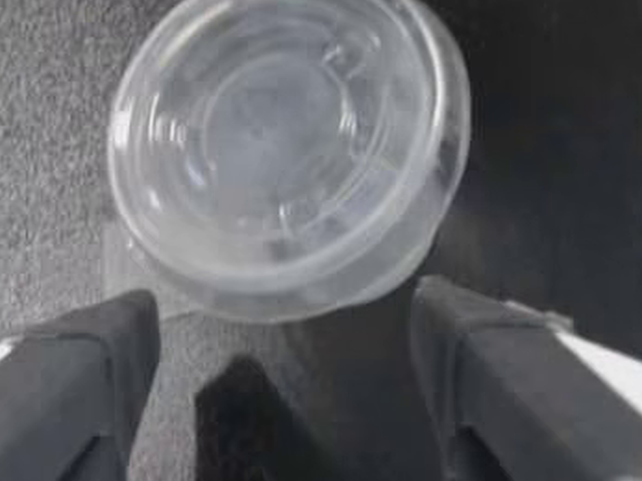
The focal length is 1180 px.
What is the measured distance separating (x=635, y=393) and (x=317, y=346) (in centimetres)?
7.9

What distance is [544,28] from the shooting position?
0.167 metres

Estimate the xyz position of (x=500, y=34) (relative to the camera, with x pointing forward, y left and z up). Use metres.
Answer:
(0.169, -0.025, 0.029)

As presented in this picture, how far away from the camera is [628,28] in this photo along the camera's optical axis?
16.4 cm

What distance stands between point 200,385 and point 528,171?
0.054 meters

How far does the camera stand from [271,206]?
0.474 ft

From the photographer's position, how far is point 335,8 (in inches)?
5.92

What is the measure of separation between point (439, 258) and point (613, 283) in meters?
0.023

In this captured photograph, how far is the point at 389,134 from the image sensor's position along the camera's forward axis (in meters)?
0.143

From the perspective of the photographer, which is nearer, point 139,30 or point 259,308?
point 259,308

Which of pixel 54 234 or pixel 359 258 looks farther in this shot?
pixel 54 234

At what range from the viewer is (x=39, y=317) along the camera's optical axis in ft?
0.577

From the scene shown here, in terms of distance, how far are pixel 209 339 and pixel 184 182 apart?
0.092 ft

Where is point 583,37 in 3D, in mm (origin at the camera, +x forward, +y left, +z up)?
(165, -36, 28)

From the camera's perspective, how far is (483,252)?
158 mm

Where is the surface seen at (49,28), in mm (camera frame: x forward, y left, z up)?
(194, 45, 35)

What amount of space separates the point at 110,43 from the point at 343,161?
6.2 centimetres

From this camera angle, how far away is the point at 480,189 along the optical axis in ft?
0.531

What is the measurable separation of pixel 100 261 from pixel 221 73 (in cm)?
3.9

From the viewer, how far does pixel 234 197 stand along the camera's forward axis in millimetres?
146
